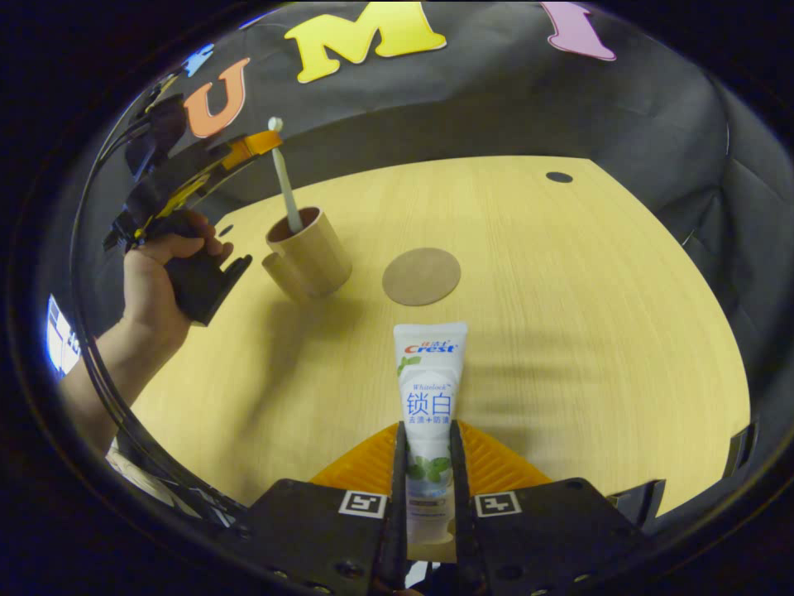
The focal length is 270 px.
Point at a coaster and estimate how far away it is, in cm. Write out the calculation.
Position in the image: (423, 271)
Edges: (383, 276), (460, 276)
Apparent size = 460 - 383 = 77 px
Physical size: about 9.7 cm
Depth = focal length * physical size / apparent size = 270 * 9.7 / 77 = 34.0 cm
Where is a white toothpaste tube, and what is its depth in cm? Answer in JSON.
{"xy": [423, 390], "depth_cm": 14.8}
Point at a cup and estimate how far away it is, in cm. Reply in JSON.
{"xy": [309, 263], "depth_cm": 29.3}
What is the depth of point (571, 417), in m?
0.207
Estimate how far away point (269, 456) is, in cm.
22.8
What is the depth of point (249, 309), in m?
0.361
